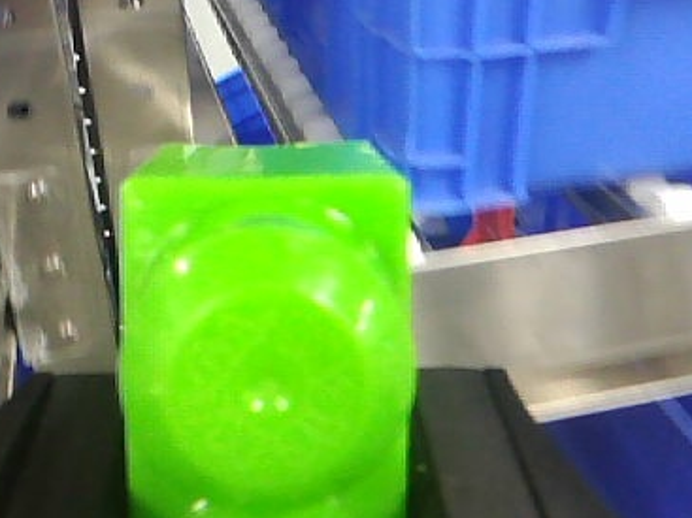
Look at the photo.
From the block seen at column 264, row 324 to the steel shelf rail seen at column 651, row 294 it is 42.3 cm.
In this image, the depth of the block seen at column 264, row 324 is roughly 9.3 cm.
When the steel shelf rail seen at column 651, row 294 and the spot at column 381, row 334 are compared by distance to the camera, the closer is the spot at column 381, row 334.
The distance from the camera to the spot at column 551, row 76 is 44.0 cm.
